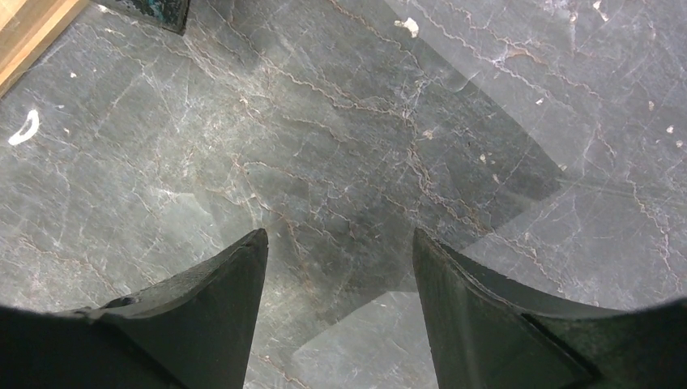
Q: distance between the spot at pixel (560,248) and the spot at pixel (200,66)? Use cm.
Around 18.2 centimeters
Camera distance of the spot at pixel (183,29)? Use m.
Around 0.154 meters
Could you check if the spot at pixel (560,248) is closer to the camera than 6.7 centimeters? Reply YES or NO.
NO
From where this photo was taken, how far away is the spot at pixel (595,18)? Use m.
Around 0.142 meters
